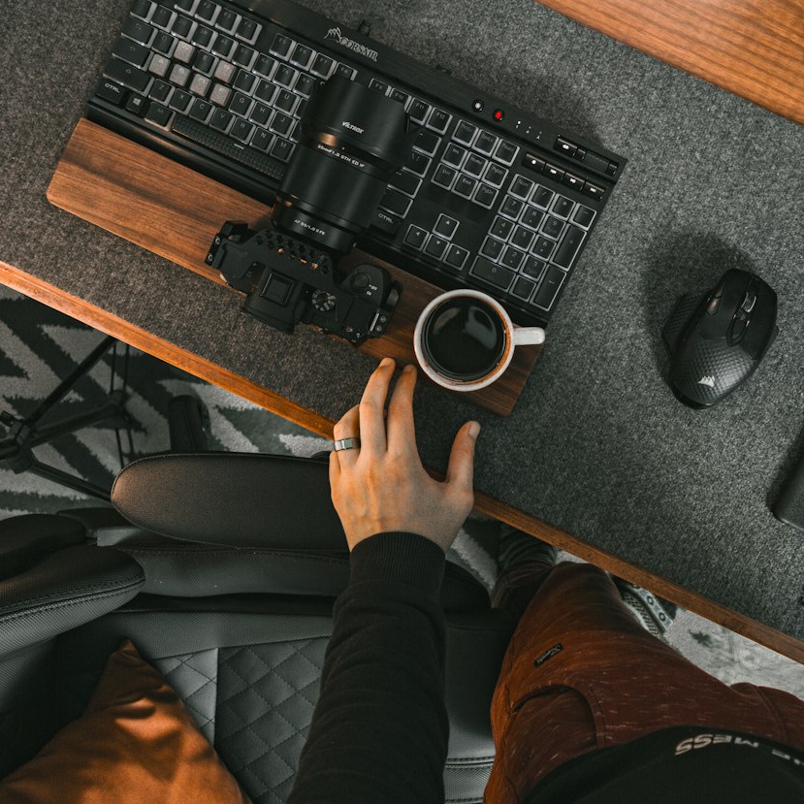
### Would you say point (x=610, y=477) lies more than 600 millimetres from where the camera is? True or false?
True

### Report the point-to-point distance between the mechanical keyboard at pixel (x=262, y=81) and the mirrorless camera at pixel (x=322, y=220). I need it in mm. Number only.
133

### At what distance from the camera does the mechanical keyboard appear, in mm? Number only.
822

